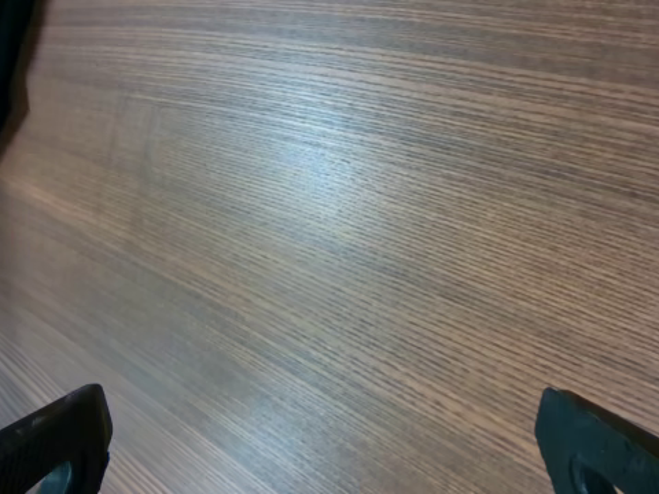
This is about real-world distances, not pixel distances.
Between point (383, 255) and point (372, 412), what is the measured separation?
0.243 ft

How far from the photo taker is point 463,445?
0.620 feet

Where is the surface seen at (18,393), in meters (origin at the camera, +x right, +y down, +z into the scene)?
(-0.253, 0.119, 0.362)

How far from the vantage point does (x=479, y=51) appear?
0.188 m

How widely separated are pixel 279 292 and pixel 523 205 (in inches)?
4.99

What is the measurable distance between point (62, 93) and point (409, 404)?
335 mm

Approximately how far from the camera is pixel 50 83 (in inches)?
13.69

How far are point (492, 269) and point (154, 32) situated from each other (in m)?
0.258

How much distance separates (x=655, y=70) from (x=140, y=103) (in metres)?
0.280

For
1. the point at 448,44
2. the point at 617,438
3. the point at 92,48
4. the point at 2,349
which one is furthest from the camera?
the point at 2,349

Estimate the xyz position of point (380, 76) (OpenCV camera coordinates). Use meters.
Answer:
(0.025, -0.081, 0.210)

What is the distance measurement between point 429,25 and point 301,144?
0.082 m

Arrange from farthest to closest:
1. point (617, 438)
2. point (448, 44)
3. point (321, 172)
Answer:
point (321, 172) > point (448, 44) > point (617, 438)

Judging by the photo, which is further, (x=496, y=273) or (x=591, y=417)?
(x=496, y=273)

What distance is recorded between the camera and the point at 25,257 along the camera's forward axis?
361mm

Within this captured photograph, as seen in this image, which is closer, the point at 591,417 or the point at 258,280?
the point at 591,417

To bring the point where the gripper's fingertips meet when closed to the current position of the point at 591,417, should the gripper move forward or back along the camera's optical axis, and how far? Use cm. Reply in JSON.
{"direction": "back", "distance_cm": 1.8}

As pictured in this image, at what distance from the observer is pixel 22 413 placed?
35.9 cm

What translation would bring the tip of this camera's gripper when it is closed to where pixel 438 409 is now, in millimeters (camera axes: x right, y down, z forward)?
(47, 37, 99)

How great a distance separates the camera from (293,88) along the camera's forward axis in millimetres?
235

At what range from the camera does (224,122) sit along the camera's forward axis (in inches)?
10.15

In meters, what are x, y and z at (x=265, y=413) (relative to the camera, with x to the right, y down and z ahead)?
(-0.034, 0.090, 0.240)

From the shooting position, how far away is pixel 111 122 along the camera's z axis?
12.14 inches

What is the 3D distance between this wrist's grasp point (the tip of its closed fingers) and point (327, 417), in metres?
0.136

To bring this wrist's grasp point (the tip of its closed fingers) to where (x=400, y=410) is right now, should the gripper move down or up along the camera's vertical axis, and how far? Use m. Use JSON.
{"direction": "down", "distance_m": 0.040}

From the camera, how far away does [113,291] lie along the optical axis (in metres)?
0.304

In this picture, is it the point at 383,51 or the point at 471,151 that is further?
the point at 383,51
